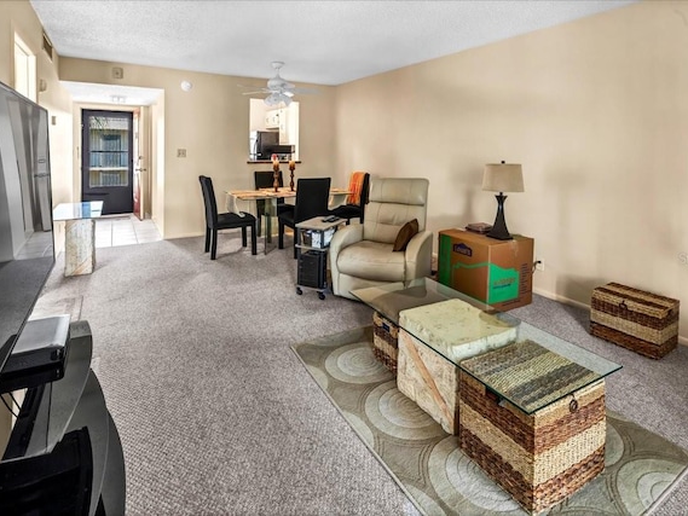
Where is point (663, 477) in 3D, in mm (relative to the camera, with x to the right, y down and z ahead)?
(1272, 877, 1688)

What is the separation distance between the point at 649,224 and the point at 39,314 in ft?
15.0

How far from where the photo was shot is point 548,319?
11.1ft

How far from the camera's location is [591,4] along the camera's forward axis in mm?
3143

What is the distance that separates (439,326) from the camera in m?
2.05

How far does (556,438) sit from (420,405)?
28.5 inches

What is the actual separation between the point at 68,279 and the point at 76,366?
11.0 feet

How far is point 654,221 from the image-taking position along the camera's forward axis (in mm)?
3071

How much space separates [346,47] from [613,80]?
8.68 ft

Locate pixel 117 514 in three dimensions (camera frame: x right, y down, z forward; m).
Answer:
(-0.54, 0.62, 1.05)

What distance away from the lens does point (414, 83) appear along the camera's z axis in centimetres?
537

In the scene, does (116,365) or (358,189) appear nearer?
(116,365)

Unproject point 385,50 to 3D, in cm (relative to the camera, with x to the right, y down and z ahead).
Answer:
(45, -228, 471)

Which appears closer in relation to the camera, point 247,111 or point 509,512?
point 509,512

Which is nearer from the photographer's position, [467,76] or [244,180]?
[467,76]

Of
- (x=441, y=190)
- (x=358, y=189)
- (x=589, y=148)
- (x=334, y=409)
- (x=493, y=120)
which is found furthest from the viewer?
(x=358, y=189)

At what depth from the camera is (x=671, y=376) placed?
2.50 metres

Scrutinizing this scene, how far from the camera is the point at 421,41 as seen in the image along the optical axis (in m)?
4.34

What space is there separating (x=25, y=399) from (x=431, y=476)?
143 cm

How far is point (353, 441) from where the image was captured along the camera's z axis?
75.8 inches

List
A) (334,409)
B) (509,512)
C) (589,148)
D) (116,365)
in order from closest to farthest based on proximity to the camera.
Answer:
(509,512) < (334,409) < (116,365) < (589,148)

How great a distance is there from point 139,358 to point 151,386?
1.29 ft

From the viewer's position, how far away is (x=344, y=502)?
1.60 meters
